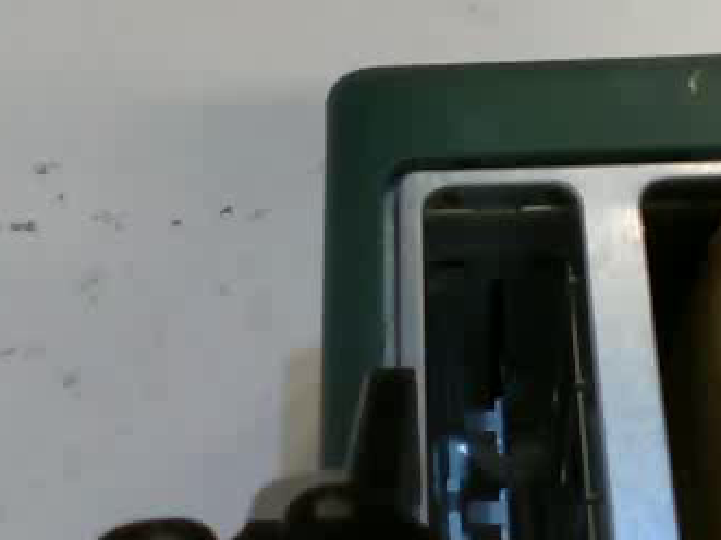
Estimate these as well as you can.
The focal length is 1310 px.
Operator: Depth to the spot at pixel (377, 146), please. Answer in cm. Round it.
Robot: 30
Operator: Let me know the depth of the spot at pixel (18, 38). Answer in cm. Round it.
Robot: 53
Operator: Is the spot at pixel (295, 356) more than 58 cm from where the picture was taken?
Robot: no
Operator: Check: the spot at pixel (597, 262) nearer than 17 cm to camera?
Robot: no
